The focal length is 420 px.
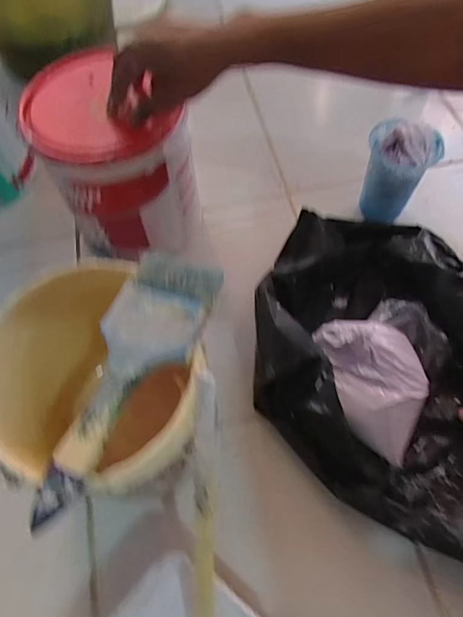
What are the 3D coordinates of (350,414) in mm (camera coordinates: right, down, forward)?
(130, 116, 462)

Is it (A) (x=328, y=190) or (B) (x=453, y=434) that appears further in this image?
(A) (x=328, y=190)

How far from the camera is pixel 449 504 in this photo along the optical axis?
426 mm

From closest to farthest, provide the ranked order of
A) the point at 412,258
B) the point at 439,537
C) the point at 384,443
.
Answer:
the point at 439,537 < the point at 384,443 < the point at 412,258

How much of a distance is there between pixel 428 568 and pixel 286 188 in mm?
508

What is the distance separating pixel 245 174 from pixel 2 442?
0.500 meters

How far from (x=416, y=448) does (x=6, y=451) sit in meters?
0.398

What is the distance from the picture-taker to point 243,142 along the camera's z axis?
68.5 centimetres

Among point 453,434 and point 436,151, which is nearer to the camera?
point 453,434

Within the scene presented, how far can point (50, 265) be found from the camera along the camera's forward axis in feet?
2.134

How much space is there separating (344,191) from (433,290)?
0.753 ft

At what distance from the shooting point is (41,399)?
39.9 cm

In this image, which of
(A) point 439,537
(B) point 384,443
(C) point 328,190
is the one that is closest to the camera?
(A) point 439,537

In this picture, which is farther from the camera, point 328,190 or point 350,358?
point 328,190

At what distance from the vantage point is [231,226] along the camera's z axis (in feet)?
2.076

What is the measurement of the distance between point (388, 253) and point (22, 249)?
1.737 feet

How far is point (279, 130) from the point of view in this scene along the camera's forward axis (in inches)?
27.05

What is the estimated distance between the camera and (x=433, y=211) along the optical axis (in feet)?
2.061

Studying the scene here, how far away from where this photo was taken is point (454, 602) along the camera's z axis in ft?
1.319

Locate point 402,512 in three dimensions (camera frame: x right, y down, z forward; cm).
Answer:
(16.7, 20.0, 41.2)

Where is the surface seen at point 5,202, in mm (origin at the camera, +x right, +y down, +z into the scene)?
(-341, -160, 635)

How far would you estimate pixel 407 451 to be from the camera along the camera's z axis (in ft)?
1.503

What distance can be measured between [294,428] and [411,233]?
293 mm
